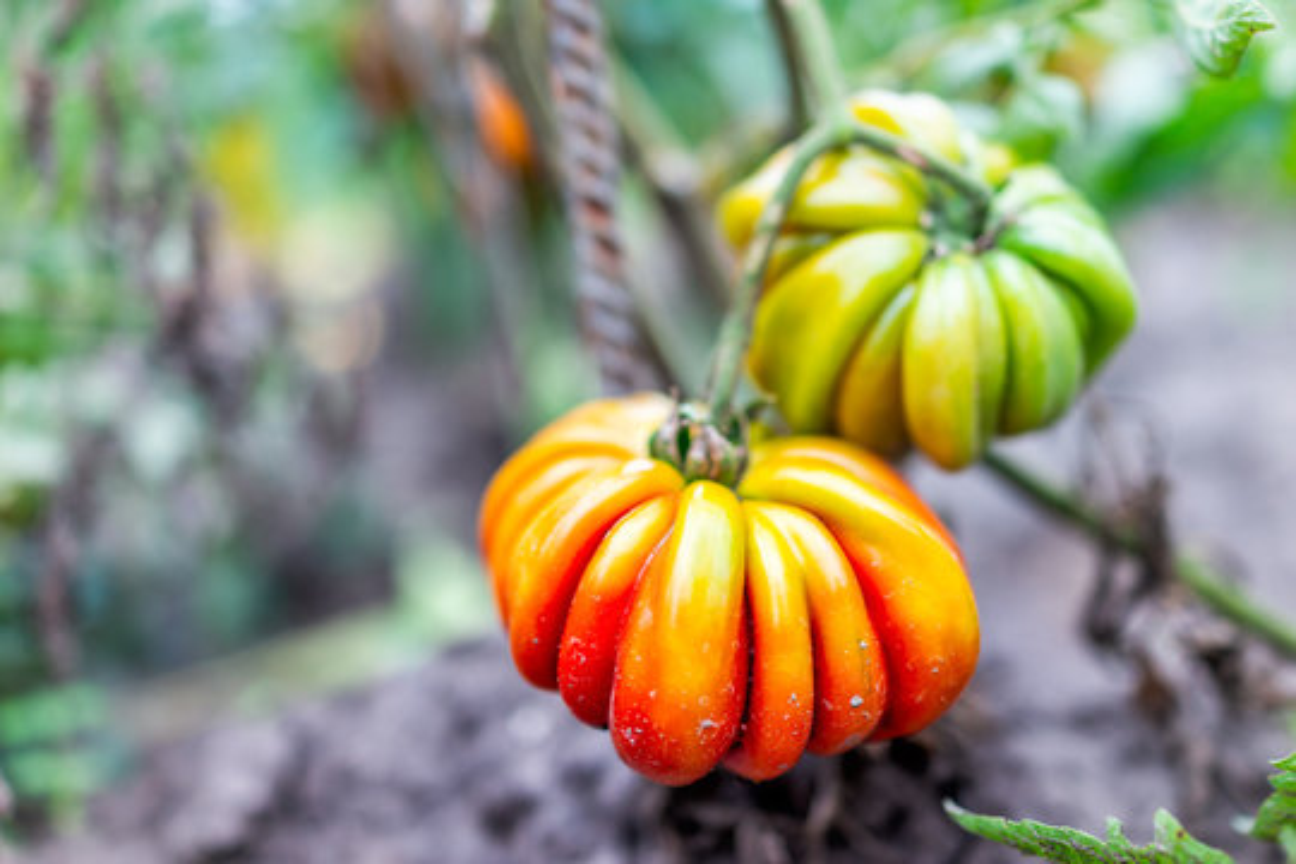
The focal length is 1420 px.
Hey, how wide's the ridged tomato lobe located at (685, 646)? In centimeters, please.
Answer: Roughly 2.2 centimeters
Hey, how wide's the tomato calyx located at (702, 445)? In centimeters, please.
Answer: Roughly 1.8 centimeters
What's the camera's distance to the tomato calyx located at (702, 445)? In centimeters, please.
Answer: Roughly 26.6 centimeters
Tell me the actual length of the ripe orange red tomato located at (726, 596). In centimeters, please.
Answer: Roughly 9.2 centimeters
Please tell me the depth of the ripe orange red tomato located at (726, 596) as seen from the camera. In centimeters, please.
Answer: Roughly 24.6 centimeters
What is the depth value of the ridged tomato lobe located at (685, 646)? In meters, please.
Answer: Roughly 0.243 meters
